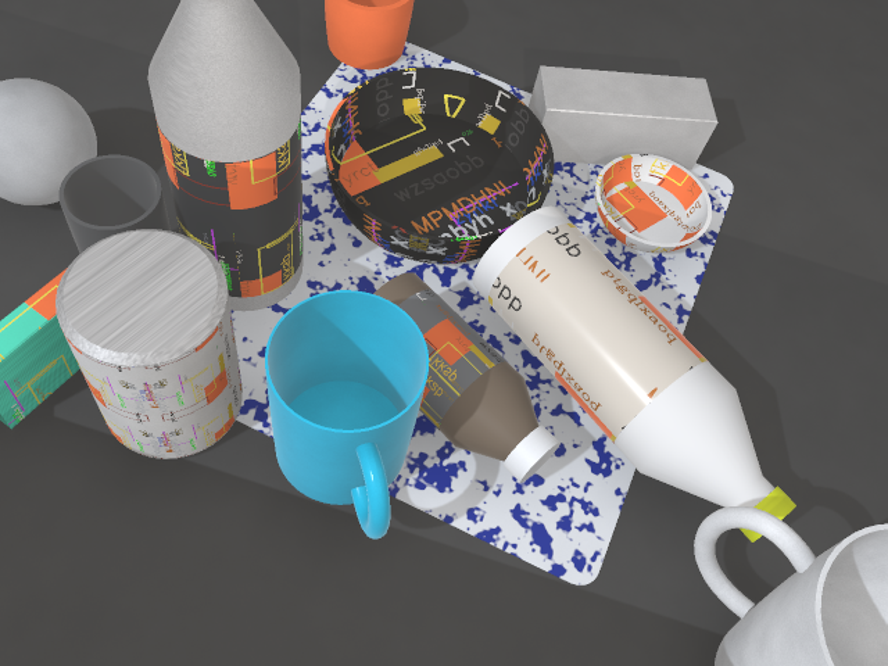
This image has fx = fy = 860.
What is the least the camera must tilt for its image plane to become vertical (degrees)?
58
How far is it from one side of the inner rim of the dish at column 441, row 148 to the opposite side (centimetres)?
14.2
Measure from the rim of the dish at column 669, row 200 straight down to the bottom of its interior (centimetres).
1.7
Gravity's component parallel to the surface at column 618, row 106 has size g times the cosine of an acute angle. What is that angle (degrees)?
90
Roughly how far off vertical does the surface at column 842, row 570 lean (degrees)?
4
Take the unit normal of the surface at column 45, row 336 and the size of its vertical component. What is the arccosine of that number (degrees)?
90
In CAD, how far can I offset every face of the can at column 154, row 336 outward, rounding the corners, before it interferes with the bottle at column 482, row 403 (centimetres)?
6.3
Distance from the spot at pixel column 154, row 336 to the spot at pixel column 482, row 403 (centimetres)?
16.5
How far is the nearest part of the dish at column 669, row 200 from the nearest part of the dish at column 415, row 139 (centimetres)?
3.6
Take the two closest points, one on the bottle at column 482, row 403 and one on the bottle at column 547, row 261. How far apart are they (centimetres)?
2.0
